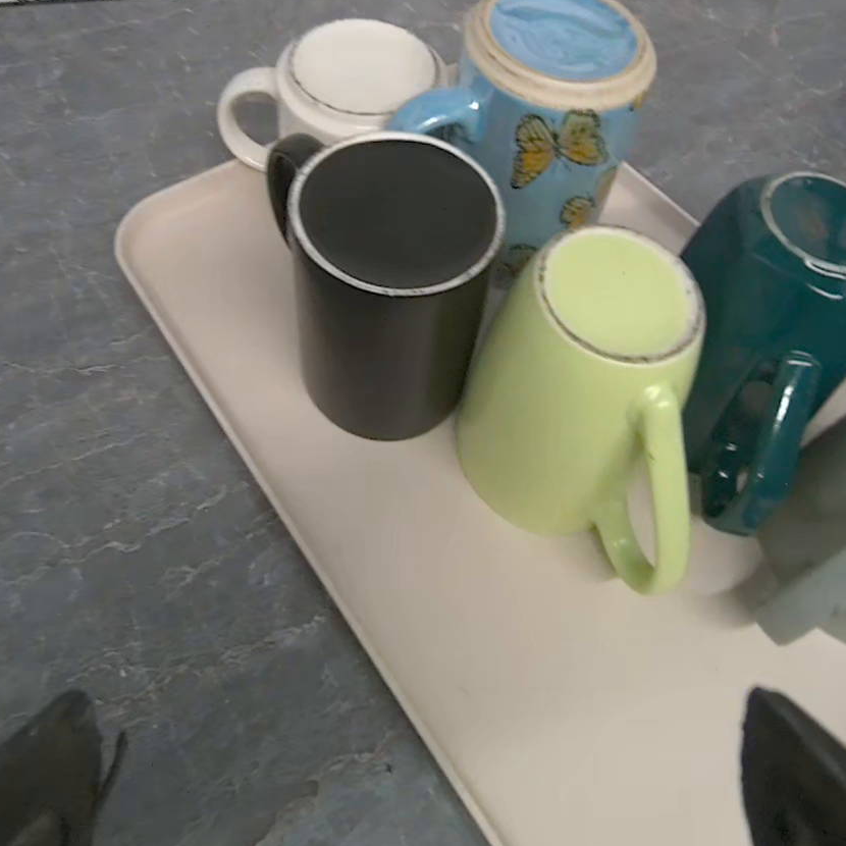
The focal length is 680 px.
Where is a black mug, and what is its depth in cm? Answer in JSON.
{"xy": [385, 203], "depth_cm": 25.3}
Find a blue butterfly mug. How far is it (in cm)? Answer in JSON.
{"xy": [556, 71], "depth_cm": 27.4}
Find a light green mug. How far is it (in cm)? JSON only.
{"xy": [589, 352], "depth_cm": 21.6}
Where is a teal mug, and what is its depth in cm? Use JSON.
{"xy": [793, 254], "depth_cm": 23.6}
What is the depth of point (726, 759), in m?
0.249
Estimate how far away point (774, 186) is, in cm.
25.1
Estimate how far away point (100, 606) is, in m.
0.259
